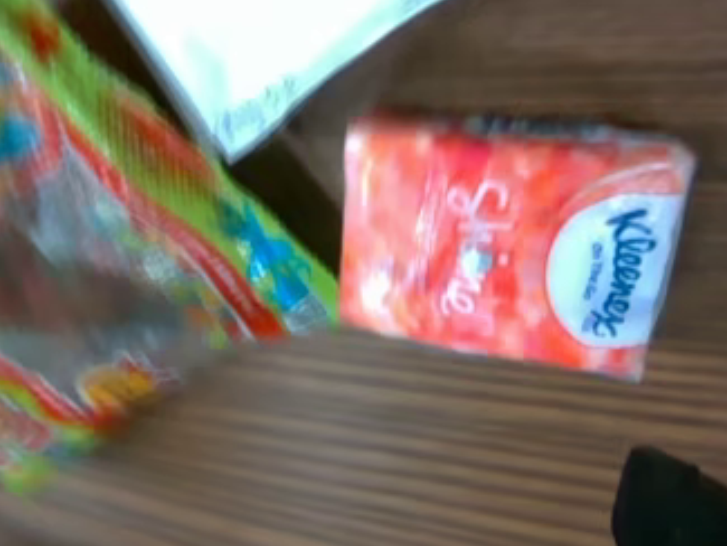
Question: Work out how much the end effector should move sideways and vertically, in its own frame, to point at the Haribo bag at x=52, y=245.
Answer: 64 millimeters left, 27 millimeters down.

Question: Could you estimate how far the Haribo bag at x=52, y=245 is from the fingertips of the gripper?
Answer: About 139 millimeters.

